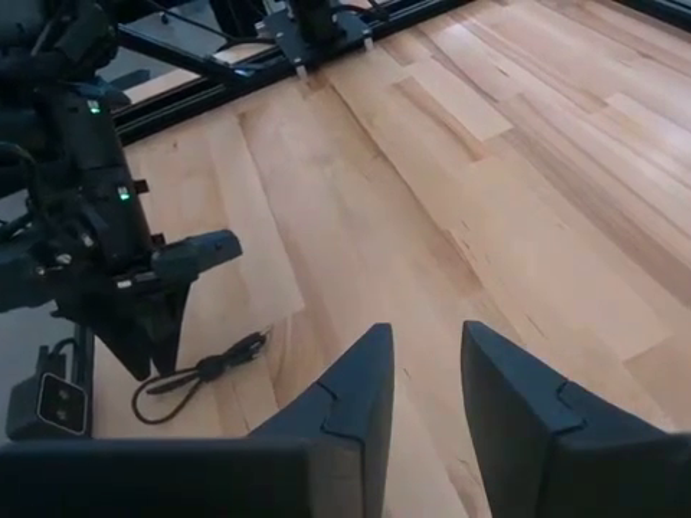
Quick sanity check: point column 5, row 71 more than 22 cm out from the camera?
yep

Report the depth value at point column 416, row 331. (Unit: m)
0.362 m

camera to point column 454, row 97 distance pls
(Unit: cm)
55.2 cm

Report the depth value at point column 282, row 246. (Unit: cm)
46.8 cm

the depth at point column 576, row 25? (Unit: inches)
22.9 in

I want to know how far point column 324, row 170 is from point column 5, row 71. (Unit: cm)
30.1 cm

